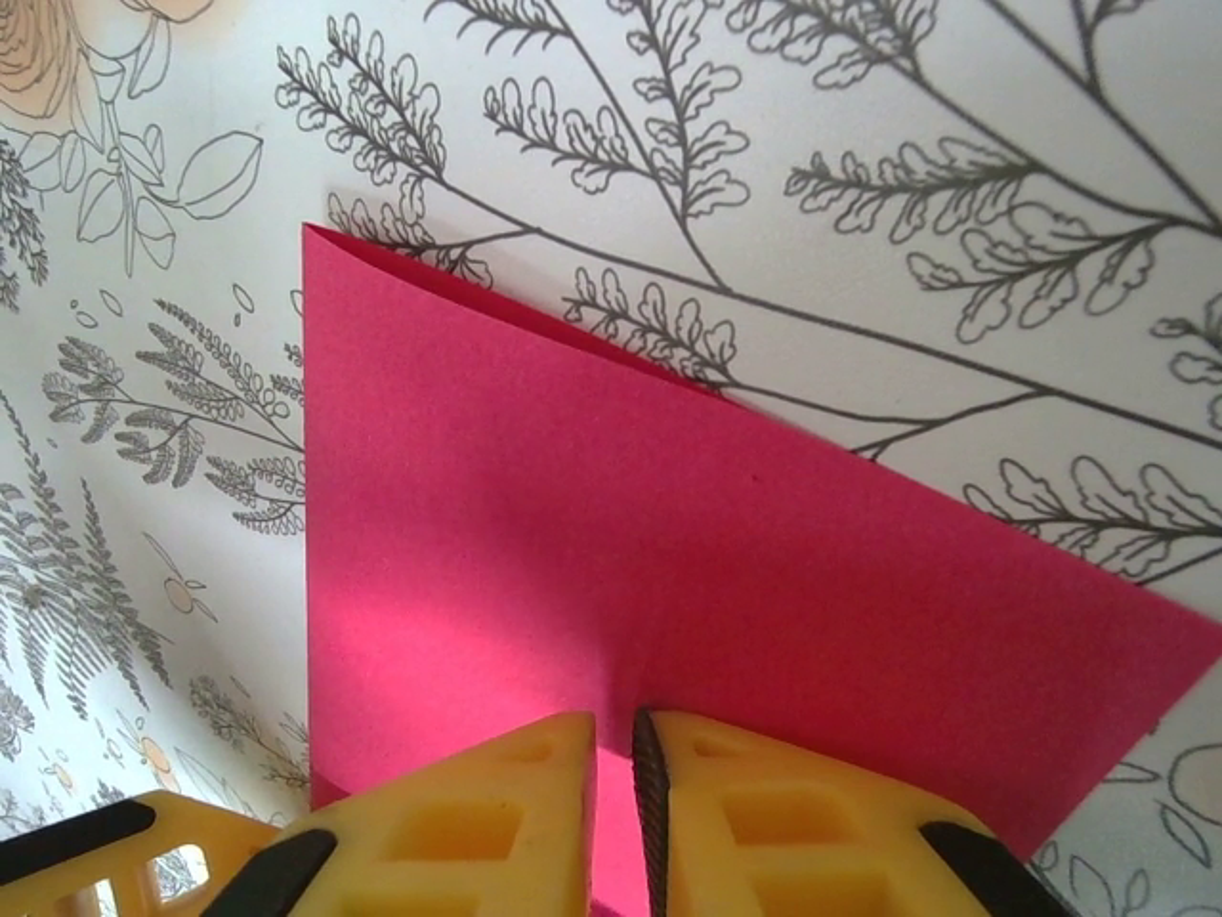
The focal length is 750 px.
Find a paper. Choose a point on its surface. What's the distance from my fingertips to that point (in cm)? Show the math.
Where the fingertips would meet: at (626, 742), depth ≈ 9.3 cm
Paper: at (554, 530), depth ≈ 8.5 cm
Ahead = object depth - fingertip depth = 8.5 - 9.3 = -0.8 cm
Right of the fingertips ≈ -0.8 cm
Down from the fingertips ≈ -2.7 cm
Total distance = √(ahead² + right² + down²) = √((-0.8)² + (-0.8)² + (-2.7)²) = 2.9 cm
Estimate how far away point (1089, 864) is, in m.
0.069
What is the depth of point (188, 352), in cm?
11.3
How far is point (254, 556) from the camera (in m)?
0.124
